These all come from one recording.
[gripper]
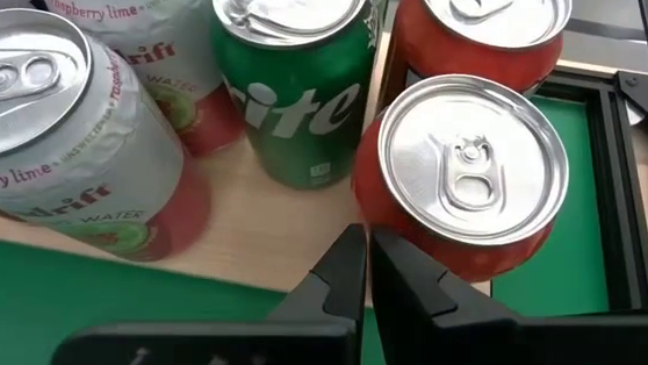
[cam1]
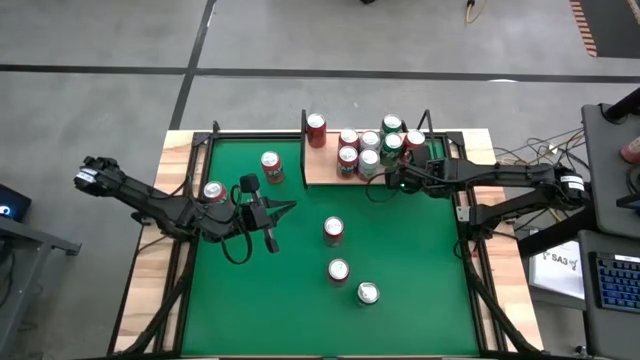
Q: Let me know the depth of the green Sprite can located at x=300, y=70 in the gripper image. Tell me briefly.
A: It's 12.7 cm away.
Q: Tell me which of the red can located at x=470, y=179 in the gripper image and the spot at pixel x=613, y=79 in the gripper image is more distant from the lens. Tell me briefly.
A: The spot at pixel x=613, y=79 in the gripper image is the farther one.
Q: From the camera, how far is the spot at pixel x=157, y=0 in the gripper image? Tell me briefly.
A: Around 13.7 cm.
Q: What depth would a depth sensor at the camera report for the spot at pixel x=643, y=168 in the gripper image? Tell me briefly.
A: Roughly 28.0 cm.
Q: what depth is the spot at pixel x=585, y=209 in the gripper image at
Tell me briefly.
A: About 27.2 cm from the camera.
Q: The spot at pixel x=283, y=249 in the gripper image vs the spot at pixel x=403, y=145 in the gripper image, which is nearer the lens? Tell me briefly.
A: The spot at pixel x=403, y=145 in the gripper image.
